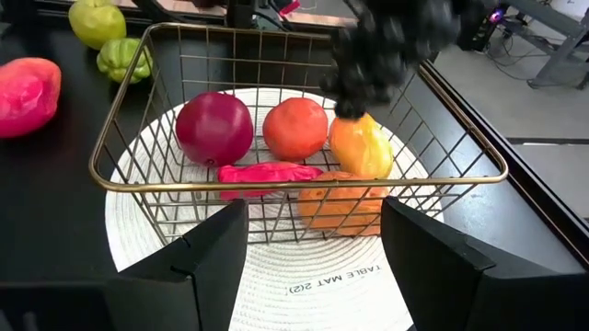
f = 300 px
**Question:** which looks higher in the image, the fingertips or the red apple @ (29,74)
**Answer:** the red apple @ (29,74)

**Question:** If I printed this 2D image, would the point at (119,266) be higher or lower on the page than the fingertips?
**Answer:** lower

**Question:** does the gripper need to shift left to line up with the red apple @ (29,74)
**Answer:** yes

